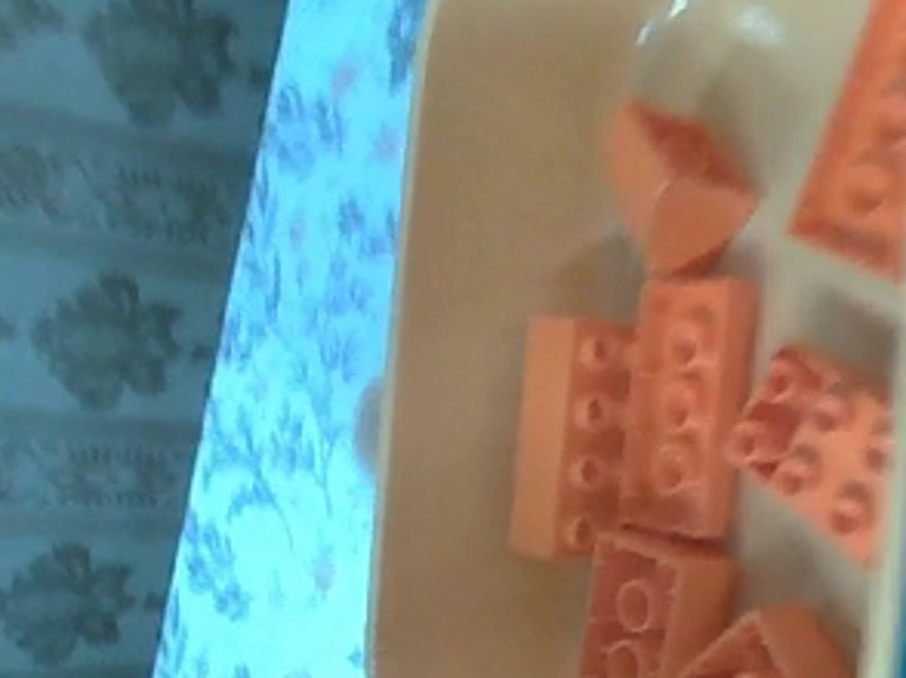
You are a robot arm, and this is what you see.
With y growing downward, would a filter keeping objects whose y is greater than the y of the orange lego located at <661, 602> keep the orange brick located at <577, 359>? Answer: no
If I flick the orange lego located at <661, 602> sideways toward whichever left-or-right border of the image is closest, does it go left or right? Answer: right
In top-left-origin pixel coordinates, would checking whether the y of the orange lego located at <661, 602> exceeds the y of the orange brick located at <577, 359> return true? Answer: yes
